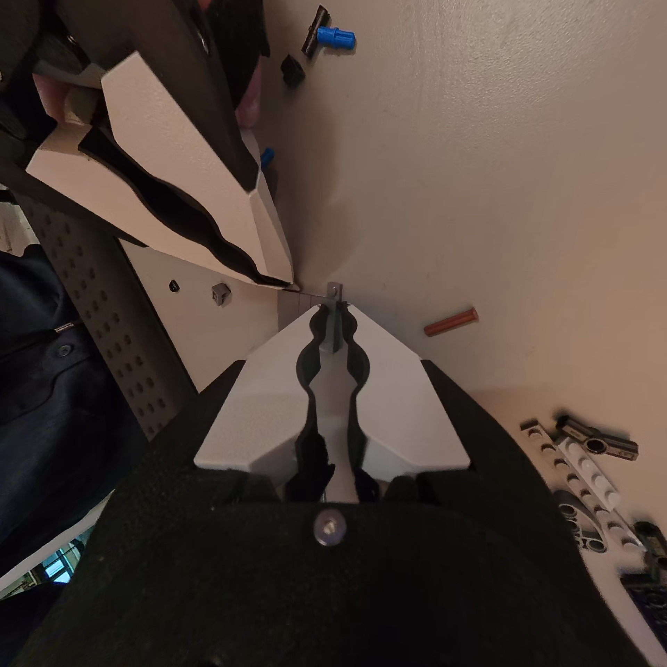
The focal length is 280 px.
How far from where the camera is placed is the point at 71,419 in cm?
26.7

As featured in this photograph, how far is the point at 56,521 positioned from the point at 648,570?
0.493 m

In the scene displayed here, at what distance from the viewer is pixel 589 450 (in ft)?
0.365

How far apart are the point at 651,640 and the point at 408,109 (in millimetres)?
258

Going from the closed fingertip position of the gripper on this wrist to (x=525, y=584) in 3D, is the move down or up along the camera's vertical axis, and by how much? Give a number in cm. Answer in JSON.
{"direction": "down", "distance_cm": 5.4}

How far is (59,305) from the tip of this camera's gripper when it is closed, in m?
0.330

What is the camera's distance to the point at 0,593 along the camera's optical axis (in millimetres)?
2386

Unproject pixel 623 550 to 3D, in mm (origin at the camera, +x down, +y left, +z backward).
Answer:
(95, -127, -122)

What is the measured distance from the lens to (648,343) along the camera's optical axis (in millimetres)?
99

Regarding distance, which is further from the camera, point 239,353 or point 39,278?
point 39,278

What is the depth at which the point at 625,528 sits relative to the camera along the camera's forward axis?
0.382 feet

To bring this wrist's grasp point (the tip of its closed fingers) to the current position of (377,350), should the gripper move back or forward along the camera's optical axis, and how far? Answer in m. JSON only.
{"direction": "back", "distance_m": 0.053}

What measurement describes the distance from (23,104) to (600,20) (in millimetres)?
170

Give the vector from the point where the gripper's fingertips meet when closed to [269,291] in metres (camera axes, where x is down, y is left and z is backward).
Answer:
(-0.012, 0.042, -0.027)

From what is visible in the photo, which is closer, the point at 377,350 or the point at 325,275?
the point at 377,350

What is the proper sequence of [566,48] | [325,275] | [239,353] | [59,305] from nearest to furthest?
1. [566,48]
2. [325,275]
3. [239,353]
4. [59,305]

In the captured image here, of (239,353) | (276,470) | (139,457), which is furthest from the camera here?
(139,457)

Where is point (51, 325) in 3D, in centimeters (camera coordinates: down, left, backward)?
(-0.9, 29.6, -29.4)

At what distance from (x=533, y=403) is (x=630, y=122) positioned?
10.3 cm

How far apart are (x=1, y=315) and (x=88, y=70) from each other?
13.32 inches

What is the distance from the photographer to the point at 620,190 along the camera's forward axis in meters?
0.092

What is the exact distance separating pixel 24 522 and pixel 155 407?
15.5cm

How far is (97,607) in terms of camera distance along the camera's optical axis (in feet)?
0.133

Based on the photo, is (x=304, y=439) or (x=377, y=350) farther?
(x=377, y=350)

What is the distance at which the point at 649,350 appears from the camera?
10.0cm

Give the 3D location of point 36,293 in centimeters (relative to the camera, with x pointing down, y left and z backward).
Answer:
(-4.3, 32.2, -30.3)

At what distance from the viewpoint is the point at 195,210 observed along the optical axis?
0.395ft
